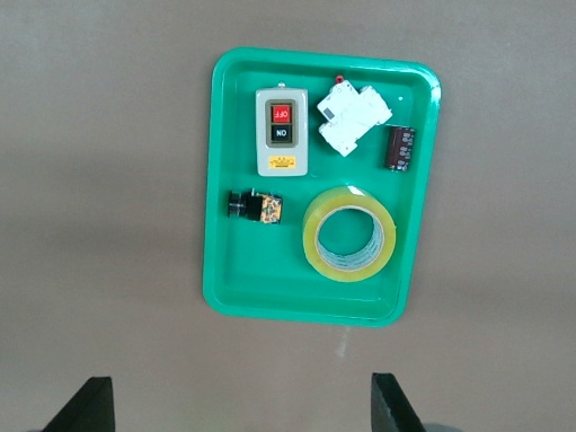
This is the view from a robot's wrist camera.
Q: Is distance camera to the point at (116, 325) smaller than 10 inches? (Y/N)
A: N.
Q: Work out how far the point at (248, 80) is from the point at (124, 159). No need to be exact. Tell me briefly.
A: Straight line: 7 inches.
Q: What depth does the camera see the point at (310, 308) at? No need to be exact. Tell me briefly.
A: 23 inches, roughly.
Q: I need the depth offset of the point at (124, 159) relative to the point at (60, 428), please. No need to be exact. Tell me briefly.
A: By about 17 inches.
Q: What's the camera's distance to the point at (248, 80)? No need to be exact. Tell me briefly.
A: Estimated at 20 inches.
